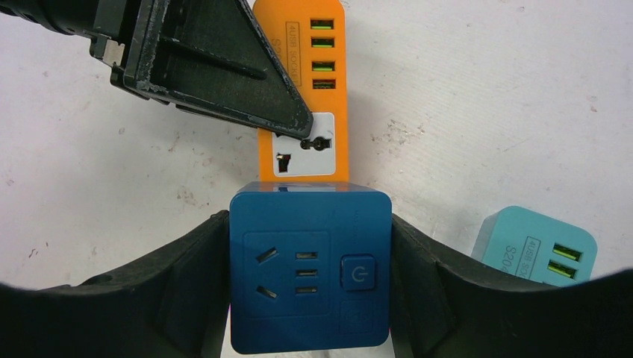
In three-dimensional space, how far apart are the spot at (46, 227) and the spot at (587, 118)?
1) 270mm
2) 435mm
2)
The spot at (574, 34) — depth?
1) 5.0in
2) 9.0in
2)
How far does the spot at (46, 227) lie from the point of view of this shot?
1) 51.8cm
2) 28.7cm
2)
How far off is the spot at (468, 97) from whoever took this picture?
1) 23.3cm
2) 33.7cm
1)
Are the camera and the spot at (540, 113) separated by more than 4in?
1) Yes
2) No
1)
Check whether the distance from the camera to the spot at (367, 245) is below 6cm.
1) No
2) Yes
1)
